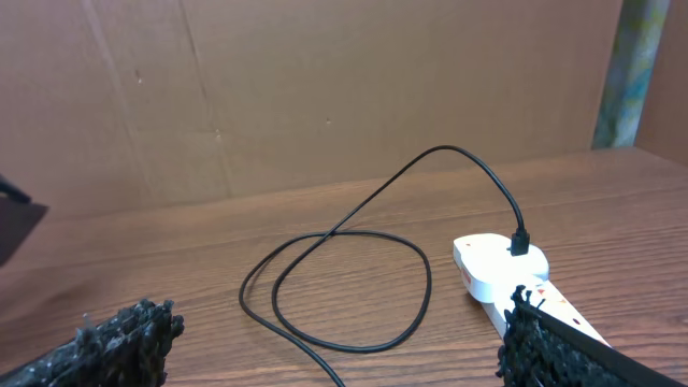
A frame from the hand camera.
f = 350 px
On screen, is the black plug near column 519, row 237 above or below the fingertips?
Above.
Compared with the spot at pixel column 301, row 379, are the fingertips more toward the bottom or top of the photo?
Top.
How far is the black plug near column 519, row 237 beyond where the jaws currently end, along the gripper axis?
About 18 cm.
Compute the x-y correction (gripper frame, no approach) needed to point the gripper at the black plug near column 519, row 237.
15 cm right, 9 cm down.
